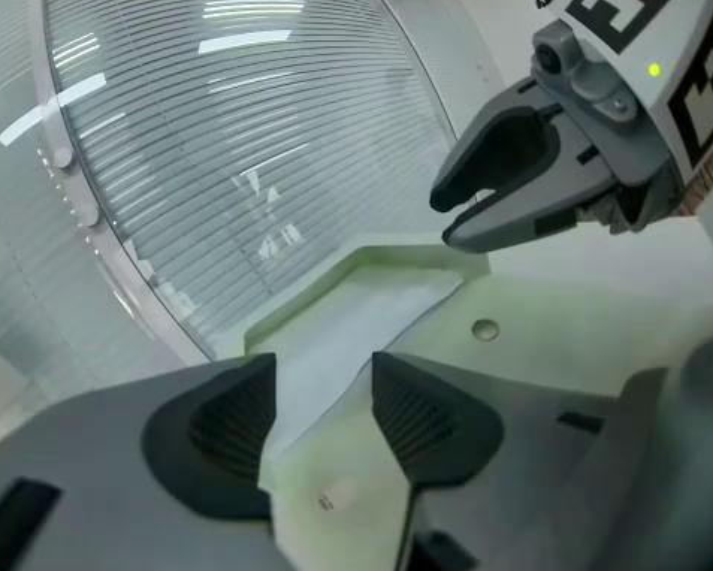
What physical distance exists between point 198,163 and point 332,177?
0.24 meters

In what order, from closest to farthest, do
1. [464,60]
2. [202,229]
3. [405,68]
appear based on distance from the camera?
1. [202,229]
2. [405,68]
3. [464,60]

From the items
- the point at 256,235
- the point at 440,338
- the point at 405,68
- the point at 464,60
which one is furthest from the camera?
the point at 464,60

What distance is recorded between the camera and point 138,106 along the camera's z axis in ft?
0.52

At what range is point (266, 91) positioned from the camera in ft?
0.91

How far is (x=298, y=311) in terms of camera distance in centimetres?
31.1

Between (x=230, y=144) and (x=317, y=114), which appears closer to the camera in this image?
(x=230, y=144)

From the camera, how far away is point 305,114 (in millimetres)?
333

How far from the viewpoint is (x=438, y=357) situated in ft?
0.62

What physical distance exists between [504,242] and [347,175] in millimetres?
372

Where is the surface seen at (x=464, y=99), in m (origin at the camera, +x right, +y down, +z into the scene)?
(0.492, -0.761, 0.724)

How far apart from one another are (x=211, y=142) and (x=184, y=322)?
0.27 m

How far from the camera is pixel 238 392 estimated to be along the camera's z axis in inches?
2.54

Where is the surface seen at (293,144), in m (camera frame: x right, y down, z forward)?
(-0.106, -0.245, 0.331)

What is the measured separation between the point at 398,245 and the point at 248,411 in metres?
0.25

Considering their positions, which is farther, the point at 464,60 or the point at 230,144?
the point at 464,60

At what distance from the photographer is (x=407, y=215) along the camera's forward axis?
54.8 centimetres

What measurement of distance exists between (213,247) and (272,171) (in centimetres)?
15.7

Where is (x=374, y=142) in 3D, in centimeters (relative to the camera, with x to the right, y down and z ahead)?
(4.9, -32.2, 44.8)

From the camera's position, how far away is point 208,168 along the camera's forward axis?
251 mm

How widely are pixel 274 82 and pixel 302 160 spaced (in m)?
0.16

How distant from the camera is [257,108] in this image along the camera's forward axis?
27.5cm

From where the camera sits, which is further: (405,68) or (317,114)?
(405,68)
